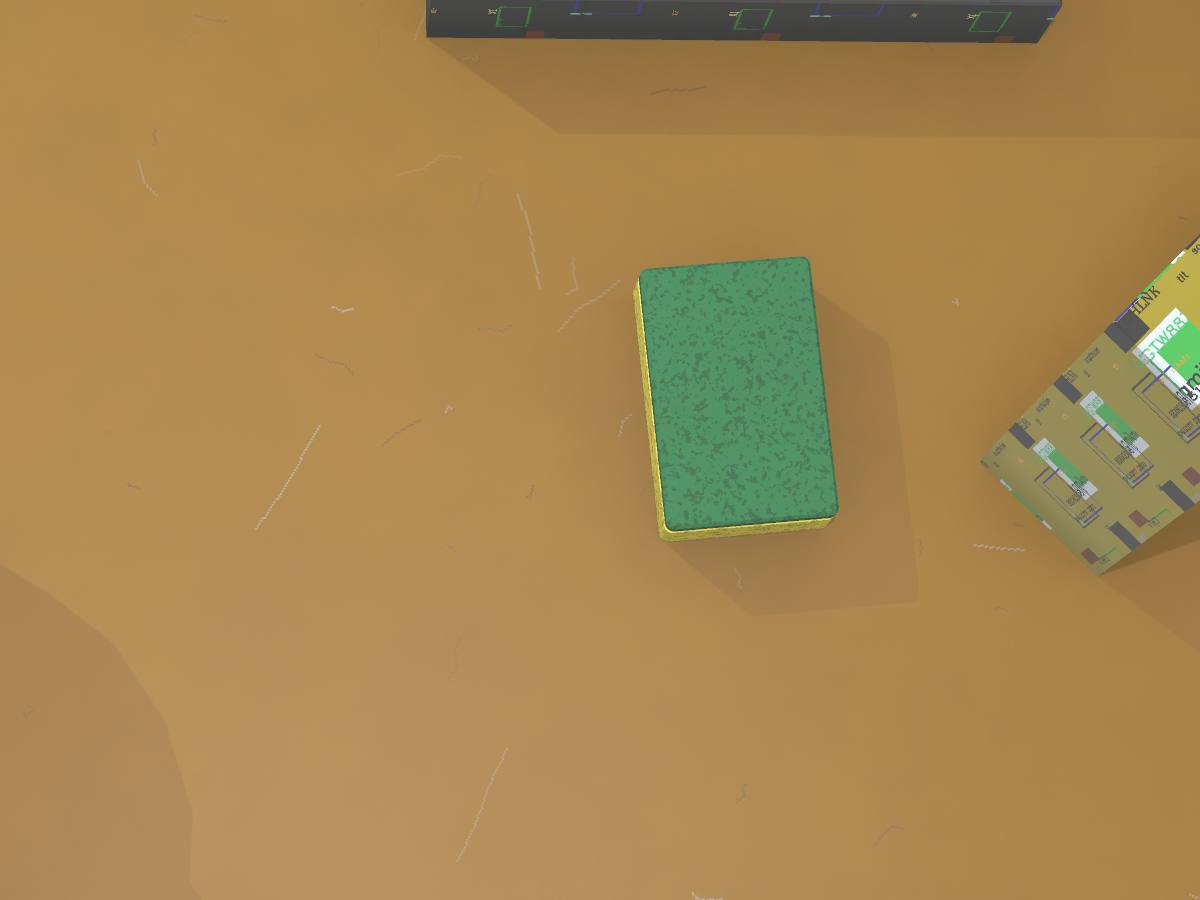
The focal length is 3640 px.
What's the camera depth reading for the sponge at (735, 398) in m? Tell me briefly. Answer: The sponge at (735, 398) has a depth from the camera of 1.23 m.
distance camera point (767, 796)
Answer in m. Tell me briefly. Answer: In this image, the depth of point (767, 796) is roughly 1.23 m.
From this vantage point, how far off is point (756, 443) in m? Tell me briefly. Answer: From the lens, point (756, 443) is about 1.23 m away.
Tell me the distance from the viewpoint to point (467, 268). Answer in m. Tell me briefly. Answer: From where the picture was taken, point (467, 268) is about 1.26 m away.
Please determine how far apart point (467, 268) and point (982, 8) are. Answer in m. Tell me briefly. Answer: The estimated distance from point (982, 8) to point (467, 268) is 0.20 m.
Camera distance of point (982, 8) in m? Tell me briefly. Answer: The camera sees point (982, 8) at a depth of 1.25 m.
